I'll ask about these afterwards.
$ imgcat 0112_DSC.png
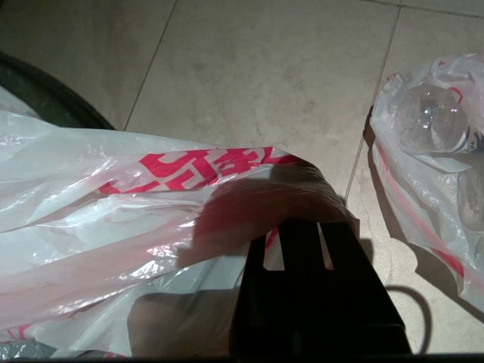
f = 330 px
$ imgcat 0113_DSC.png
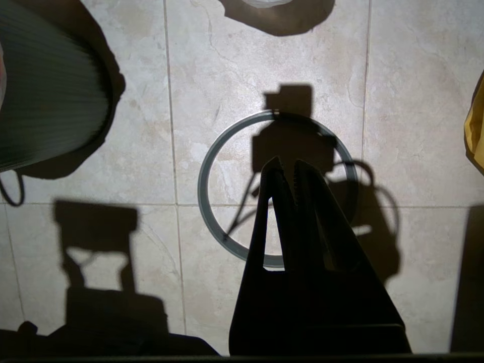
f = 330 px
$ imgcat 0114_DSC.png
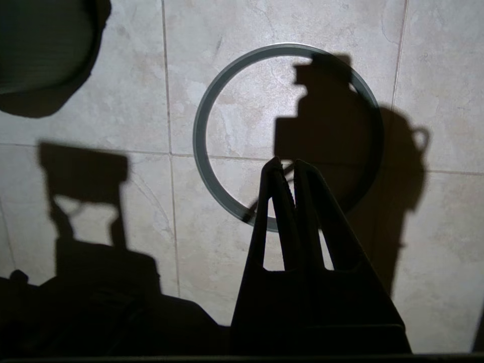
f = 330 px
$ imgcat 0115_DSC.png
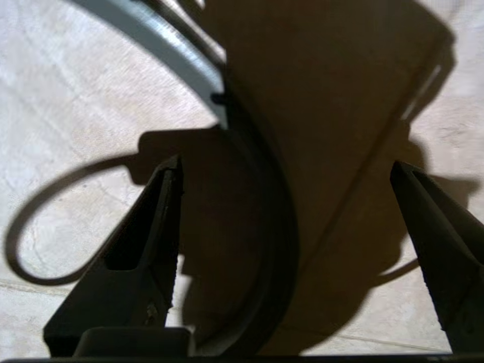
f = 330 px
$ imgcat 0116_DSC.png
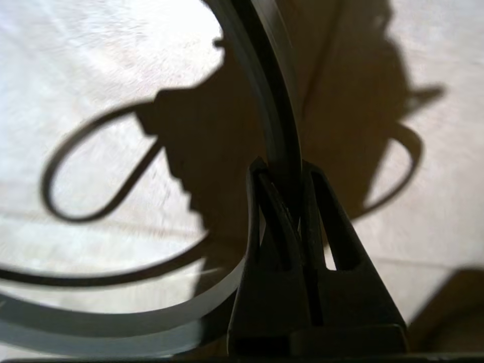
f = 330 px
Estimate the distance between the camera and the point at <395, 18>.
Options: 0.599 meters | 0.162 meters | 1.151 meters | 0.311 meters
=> 0.162 meters
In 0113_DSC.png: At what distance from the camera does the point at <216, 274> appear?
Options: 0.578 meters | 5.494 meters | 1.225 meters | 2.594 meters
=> 0.578 meters
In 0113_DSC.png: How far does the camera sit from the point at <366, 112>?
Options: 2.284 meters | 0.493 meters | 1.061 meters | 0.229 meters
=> 0.493 meters
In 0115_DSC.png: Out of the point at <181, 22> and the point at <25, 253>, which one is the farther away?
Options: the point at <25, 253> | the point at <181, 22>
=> the point at <25, 253>
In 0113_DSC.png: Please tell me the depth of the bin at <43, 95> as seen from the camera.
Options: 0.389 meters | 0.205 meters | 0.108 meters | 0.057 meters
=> 0.389 meters
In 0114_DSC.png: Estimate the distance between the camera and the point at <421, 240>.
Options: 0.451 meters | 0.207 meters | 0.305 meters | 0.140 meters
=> 0.451 meters
